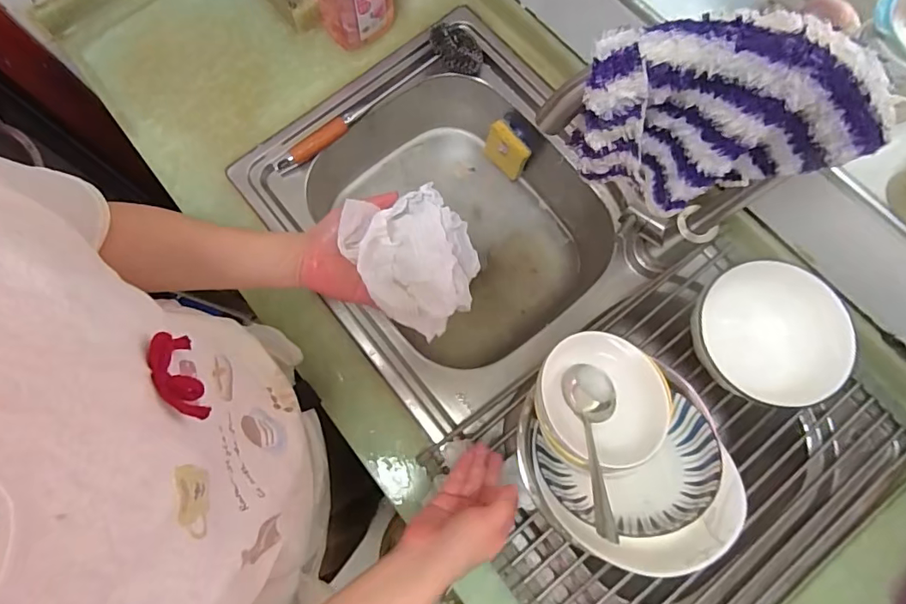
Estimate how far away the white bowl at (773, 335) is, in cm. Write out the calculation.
Edges: (690, 332), (855, 332)
True size ≈ 18.2 cm
Size in the image = 855 − 690 = 165 px
Focal length ≈ 510 px
Depth = focal length × true size ÷ size in the image = 510 × 18.2 ÷ 165 = 56.3 cm
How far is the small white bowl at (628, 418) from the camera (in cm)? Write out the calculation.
Edges: (608, 333), (608, 472)
True size ≈ 12.8 cm
Size in the image = 472 − 333 = 139 px
Depth = focal length × true size ÷ size in the image = 510 × 12.8 ÷ 139 = 47.0 cm
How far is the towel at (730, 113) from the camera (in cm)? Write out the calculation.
Edges: (564, 148), (875, 55)
True size ≈ 22.1 cm
Size in the image = √((875 − 564)² + (148 − 55)²) = 325 px
Depth = focal length × true size ÷ size in the image = 510 × 22.1 ÷ 325 = 34.7 cm
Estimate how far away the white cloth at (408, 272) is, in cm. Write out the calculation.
Edges: (348, 199), (436, 337)
True size ≈ 15.3 cm
Size in the image = √((436 − 348)² + (337 − 199)²) = 164 px
Depth = focal length × true size ÷ size in the image = 510 × 15.3 ÷ 164 = 47.6 cm
